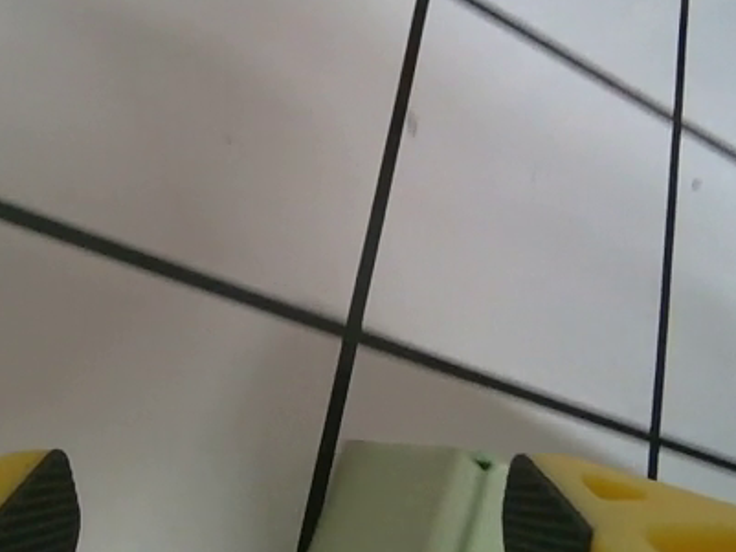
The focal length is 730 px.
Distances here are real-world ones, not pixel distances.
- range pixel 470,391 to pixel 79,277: 9.6 centimeters.
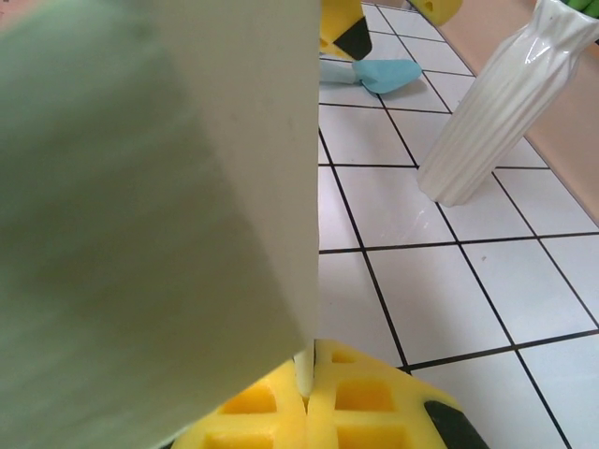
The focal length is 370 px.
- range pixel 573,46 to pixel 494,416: 25.7 centimeters.
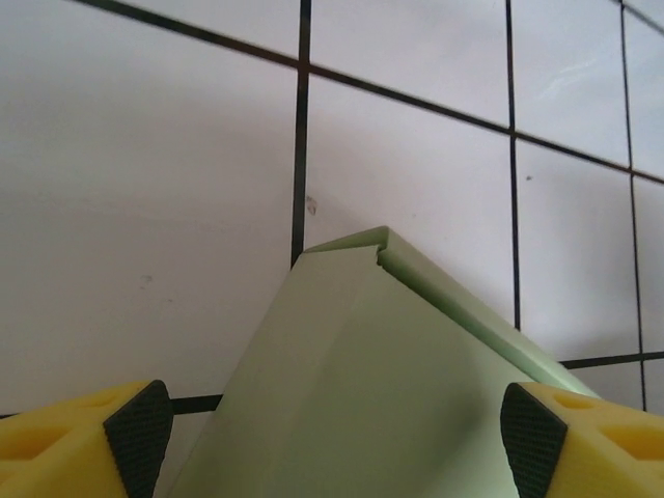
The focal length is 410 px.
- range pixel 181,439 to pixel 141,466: 2.0 centimeters.
